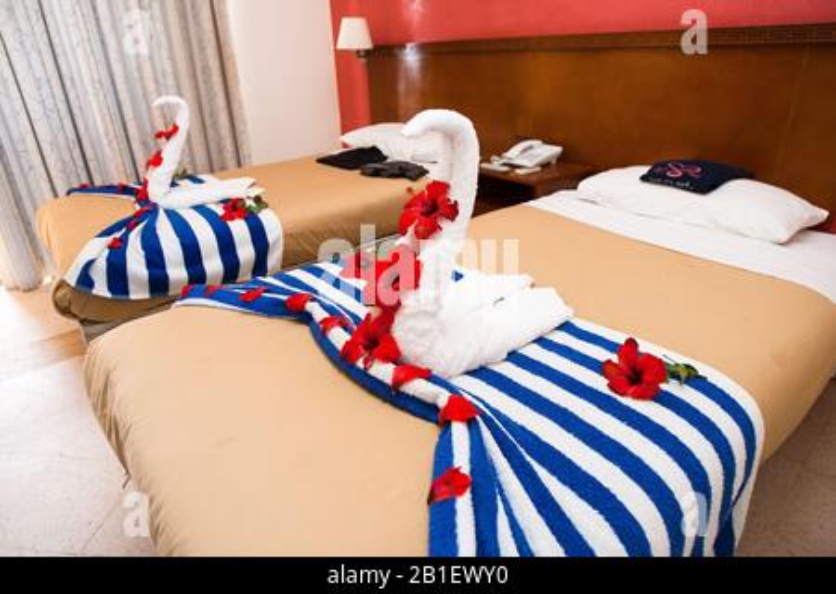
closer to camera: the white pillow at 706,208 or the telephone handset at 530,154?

The white pillow.

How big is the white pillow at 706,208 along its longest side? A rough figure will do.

63 centimeters.

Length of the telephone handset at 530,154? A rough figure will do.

22 centimeters.

